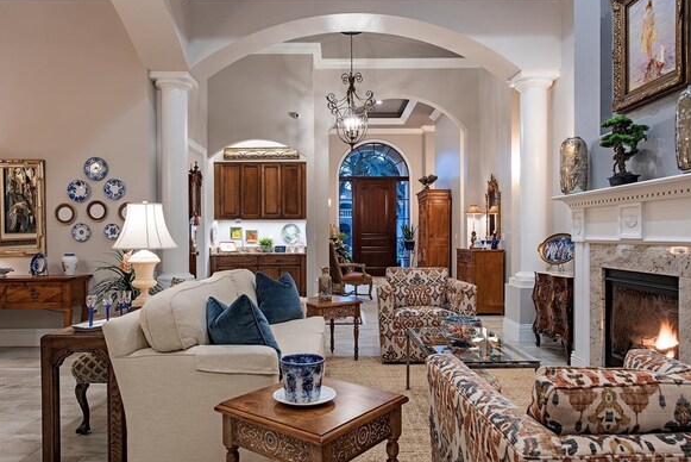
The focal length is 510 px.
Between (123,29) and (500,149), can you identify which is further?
(500,149)

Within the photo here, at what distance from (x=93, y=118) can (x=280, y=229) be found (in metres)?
3.78

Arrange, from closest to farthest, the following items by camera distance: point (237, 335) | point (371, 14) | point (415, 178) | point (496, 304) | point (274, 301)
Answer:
point (237, 335)
point (274, 301)
point (371, 14)
point (496, 304)
point (415, 178)

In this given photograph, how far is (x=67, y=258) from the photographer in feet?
17.1

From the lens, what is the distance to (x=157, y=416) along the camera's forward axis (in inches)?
93.4

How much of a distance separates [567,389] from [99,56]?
5695mm

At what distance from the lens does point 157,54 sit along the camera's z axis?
199 inches

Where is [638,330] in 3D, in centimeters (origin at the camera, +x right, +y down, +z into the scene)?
(221, 75, 383)

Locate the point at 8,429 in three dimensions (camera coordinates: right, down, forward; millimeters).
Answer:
(-2099, 1236, 3134)

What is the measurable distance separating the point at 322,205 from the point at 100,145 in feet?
10.9

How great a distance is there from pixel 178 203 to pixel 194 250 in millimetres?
1401

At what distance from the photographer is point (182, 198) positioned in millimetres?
5368

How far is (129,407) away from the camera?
239cm

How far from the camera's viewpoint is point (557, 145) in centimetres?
554

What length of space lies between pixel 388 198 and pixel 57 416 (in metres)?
11.7

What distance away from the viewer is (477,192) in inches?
337

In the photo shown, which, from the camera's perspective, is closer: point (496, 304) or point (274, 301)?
point (274, 301)

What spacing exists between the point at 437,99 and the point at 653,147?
4918 mm

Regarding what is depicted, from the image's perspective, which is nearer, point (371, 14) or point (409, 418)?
point (409, 418)

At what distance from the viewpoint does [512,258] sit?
6.80m

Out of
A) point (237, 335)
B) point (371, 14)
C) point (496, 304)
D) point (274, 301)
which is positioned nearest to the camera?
point (237, 335)

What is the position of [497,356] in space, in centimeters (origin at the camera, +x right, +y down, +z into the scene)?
(92, 76, 305)

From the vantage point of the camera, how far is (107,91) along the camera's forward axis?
17.6 feet
